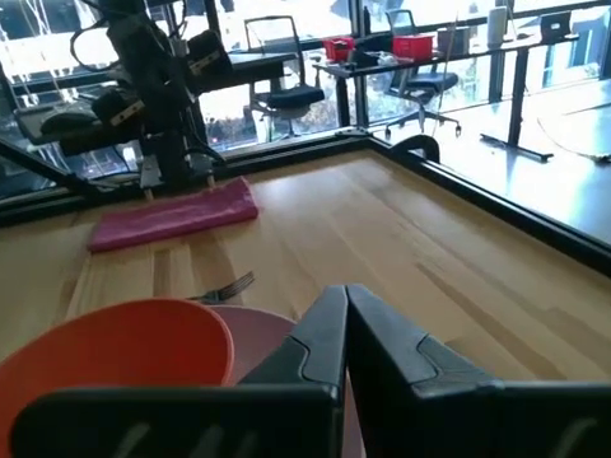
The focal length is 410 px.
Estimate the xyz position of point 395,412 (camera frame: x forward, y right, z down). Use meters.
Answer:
(0.064, 0.014, 0.029)

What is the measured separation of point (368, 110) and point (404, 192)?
3373 millimetres

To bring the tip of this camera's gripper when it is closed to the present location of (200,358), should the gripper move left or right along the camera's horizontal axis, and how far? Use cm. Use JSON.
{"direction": "left", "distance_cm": 8.2}

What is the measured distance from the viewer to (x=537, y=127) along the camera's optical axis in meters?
3.771

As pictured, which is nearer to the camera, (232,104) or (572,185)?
(572,185)

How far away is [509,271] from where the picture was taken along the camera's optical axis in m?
0.409

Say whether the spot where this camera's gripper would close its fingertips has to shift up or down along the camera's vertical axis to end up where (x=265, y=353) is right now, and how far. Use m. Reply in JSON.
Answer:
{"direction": "down", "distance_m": 0.080}

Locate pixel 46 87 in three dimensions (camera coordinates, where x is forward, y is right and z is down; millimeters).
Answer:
(3237, -2033, -1113)

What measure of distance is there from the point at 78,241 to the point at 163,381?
39.5 centimetres

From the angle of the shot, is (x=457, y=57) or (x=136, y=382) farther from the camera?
(x=457, y=57)

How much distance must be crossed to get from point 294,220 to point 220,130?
9.907 ft

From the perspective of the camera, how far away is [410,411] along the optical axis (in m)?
0.057

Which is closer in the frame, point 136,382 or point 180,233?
point 136,382

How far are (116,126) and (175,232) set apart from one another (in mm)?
158

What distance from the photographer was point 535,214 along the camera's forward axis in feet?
1.559

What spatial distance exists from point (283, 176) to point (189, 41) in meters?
0.277

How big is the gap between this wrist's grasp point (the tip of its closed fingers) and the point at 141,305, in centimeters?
21.8

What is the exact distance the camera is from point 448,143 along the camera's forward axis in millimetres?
3763

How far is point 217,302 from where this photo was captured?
42.0 cm

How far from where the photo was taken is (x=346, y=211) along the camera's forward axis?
58.1 centimetres

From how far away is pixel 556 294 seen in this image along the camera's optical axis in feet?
1.211

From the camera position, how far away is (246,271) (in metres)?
0.469

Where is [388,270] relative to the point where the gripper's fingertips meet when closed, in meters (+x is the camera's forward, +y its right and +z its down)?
(0.329, 0.077, 0.025)

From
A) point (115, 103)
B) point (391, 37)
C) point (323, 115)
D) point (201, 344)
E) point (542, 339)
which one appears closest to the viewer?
point (201, 344)

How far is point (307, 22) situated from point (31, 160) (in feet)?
11.267

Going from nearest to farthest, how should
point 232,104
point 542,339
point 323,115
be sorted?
point 542,339 → point 232,104 → point 323,115

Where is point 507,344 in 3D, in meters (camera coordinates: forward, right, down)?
(0.325, 0.160, 0.091)
